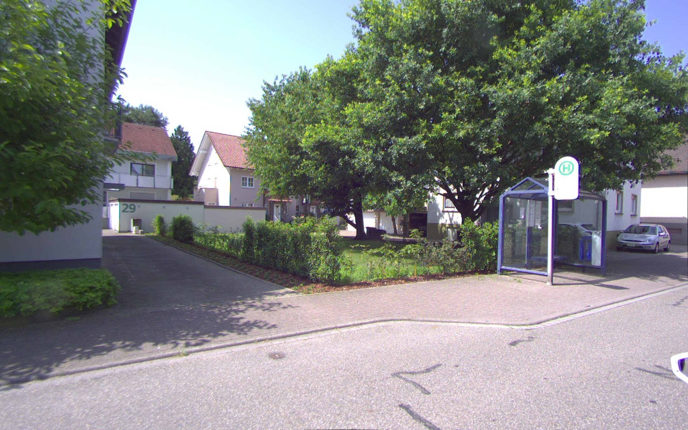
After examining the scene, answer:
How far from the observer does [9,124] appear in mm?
4441

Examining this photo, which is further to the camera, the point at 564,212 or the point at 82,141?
the point at 564,212

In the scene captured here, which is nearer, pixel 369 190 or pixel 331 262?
pixel 331 262

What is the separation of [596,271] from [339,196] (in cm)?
1332

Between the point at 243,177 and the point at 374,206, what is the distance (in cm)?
1495

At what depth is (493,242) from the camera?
10477mm

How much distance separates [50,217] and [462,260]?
9.00m

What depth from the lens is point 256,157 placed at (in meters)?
18.3

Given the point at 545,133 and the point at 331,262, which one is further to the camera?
the point at 545,133

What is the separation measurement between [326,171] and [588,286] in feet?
37.7

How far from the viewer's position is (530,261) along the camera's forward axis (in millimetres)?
10658

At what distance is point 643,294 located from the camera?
781cm

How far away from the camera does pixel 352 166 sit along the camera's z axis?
14.9 metres

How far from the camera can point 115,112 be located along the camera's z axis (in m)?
6.85

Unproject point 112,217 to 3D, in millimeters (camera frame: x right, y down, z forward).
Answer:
(-18461, 7, 27787)

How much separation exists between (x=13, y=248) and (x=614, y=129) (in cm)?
1530

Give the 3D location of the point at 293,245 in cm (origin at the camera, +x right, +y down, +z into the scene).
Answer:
(-131, 66, 872)

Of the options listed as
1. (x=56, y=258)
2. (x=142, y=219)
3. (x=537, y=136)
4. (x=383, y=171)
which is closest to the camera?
(x=56, y=258)

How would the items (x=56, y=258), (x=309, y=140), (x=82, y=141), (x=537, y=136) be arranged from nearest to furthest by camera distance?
(x=82, y=141) → (x=56, y=258) → (x=537, y=136) → (x=309, y=140)

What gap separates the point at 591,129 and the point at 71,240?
1257 centimetres

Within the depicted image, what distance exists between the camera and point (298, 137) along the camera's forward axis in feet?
55.0

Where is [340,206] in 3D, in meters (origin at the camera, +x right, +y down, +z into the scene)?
(-0.39, -0.71, 24.42)

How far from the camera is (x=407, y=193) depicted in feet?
39.4
